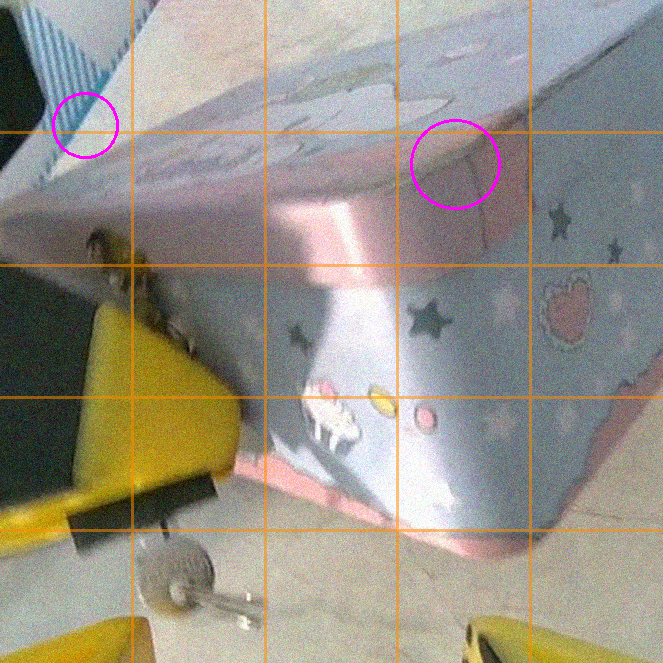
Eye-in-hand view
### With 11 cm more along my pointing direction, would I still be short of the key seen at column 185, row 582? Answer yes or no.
no

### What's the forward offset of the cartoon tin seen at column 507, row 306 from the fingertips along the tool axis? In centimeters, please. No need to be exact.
The forward offset of the cartoon tin seen at column 507, row 306 from the gripper's fingertips along the tool axis is 4 cm.

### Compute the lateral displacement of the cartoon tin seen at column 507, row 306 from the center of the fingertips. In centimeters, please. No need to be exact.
The left/right displacement of the cartoon tin seen at column 507, row 306 relative to the tool tip is 3 cm to the right.

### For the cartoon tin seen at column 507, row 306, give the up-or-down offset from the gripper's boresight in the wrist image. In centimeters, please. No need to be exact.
Looking through the wrist camera, the vertical separation between the gripper's forward line and the cartoon tin seen at column 507, row 306 is 3 cm up.

